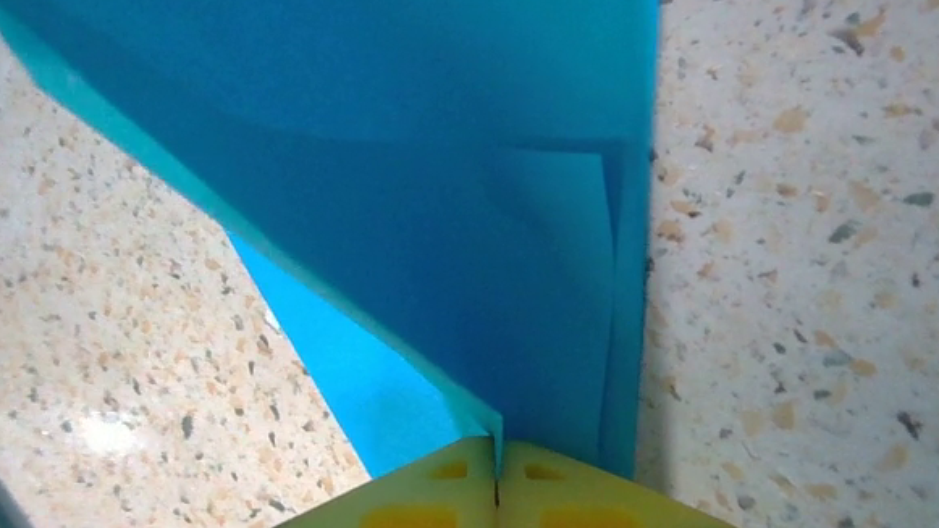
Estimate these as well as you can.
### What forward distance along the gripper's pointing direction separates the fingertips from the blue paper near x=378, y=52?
0.035 m.

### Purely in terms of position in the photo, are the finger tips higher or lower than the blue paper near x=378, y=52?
Lower.

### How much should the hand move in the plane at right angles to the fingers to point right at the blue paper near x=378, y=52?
Left: 0.019 m; up: 0.054 m.

